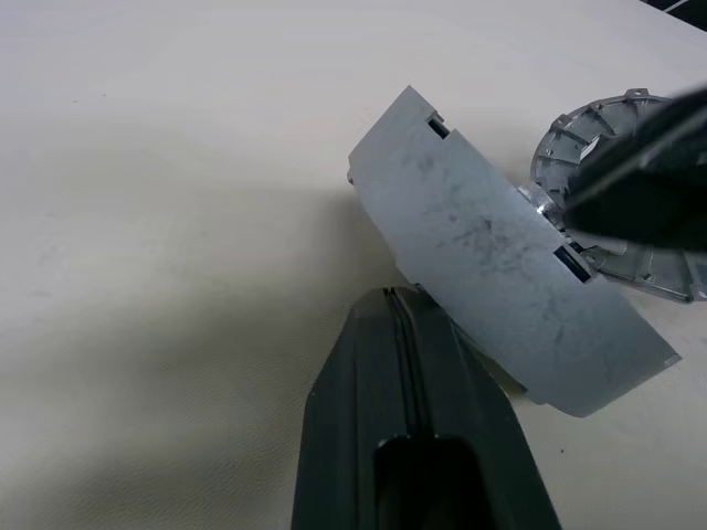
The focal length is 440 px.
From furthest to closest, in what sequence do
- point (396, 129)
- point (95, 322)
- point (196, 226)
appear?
1. point (196, 226)
2. point (95, 322)
3. point (396, 129)

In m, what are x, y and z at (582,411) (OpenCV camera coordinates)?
(0.041, 0.026, 0.078)

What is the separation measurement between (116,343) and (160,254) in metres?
0.03

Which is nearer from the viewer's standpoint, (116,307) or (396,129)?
(396,129)

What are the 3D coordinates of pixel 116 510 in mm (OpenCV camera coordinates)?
(-50, 51, 90)

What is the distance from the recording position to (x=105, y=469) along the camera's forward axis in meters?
0.10

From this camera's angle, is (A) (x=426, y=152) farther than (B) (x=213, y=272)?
No

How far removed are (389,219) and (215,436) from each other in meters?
0.07

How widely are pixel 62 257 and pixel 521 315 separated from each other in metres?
0.13

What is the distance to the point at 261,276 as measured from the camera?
0.14 m

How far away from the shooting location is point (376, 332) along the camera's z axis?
6.9cm

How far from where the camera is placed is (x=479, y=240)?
77mm

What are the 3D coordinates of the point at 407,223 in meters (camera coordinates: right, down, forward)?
(0.010, -0.008, 0.085)

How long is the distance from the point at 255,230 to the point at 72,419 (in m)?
0.07

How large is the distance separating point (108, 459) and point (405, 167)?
0.09 m

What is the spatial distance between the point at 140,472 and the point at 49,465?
1.9 cm

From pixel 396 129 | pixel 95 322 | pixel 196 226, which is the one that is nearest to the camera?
pixel 396 129

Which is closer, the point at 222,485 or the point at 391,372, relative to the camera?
the point at 391,372

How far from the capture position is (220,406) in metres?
0.11

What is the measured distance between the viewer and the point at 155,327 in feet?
0.39

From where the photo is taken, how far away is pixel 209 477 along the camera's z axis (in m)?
0.10

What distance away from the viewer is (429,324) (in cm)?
6.8

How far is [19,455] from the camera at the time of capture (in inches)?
3.68
